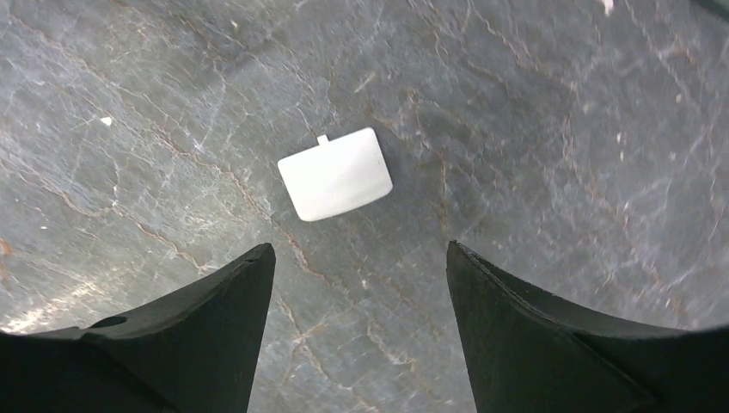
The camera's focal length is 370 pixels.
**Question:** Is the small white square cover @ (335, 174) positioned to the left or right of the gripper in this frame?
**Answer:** Left.

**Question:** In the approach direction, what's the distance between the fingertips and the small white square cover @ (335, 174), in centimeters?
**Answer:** 4.5 centimeters.

